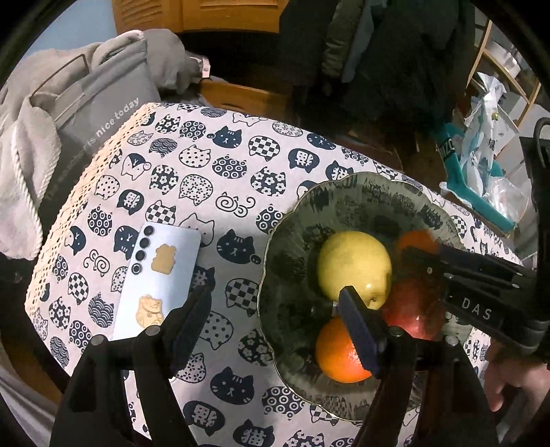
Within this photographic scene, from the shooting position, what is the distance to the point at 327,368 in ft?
0.46

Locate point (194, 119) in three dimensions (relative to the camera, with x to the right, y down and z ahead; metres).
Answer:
(-0.116, -0.165, 0.261)

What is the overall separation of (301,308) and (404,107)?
0.55 meters

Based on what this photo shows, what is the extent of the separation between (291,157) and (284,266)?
0.14 m

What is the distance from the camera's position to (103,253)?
0.19 metres

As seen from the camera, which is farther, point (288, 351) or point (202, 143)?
point (202, 143)

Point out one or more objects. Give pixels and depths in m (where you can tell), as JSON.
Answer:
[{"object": "red apple", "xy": [416, 309], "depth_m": 0.139}, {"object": "pale blue phone", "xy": [162, 279], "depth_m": 0.185}, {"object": "yellow apple", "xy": [354, 265], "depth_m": 0.157}, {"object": "dark glass bowl", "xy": [292, 241]}, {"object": "grey bag", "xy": [89, 113]}]

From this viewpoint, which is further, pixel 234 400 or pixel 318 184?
pixel 318 184

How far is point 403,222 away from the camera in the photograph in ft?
0.78

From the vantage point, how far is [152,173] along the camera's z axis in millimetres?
233

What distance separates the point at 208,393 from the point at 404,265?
0.22 meters

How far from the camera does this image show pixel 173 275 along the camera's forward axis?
0.19 m

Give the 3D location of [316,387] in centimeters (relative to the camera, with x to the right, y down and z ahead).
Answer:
(4.1, 14.9, 16.0)

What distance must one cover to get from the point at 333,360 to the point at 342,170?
21.3cm

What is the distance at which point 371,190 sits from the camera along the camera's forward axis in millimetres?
243

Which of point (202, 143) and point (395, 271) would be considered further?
point (202, 143)

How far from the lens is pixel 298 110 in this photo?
64.4cm

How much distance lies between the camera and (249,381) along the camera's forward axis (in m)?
0.16
